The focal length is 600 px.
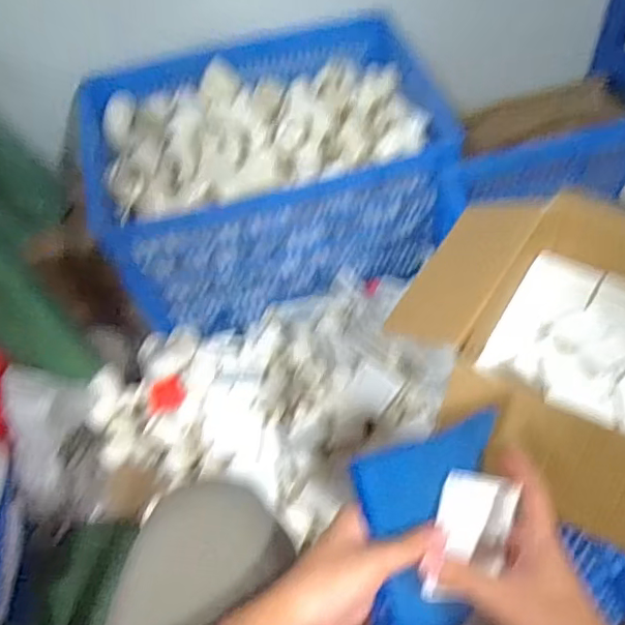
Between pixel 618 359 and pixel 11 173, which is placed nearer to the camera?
pixel 618 359

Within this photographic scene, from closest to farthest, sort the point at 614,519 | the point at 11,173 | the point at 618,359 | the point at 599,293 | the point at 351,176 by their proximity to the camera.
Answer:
the point at 614,519
the point at 618,359
the point at 599,293
the point at 351,176
the point at 11,173

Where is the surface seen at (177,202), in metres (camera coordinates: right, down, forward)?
(-0.242, -0.198, 1.117)

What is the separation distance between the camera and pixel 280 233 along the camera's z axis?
43.33 inches

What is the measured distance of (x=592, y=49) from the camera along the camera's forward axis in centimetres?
147.0

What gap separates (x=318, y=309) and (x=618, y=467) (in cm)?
75.2

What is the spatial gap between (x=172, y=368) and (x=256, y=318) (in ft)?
0.688

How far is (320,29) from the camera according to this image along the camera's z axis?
4.206 ft

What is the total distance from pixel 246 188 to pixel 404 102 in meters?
0.359

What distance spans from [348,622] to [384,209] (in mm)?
827

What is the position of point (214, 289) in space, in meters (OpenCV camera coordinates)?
(-0.186, -0.043, 1.169)

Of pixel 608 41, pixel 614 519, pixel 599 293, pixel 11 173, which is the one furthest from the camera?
pixel 608 41

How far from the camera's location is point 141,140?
121.1 centimetres

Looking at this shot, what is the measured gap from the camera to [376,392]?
3.540 feet

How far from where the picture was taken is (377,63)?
49.49 inches

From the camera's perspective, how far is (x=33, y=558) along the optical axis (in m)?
1.030

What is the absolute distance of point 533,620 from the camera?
37.0 cm

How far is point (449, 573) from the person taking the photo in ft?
1.317

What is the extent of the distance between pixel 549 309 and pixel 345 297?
0.523 metres

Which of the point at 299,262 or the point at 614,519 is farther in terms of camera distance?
the point at 299,262

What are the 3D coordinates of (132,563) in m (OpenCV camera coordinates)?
(-0.145, 0.204, 0.488)

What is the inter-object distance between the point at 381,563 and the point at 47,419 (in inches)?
34.87

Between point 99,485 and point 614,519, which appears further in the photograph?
point 99,485
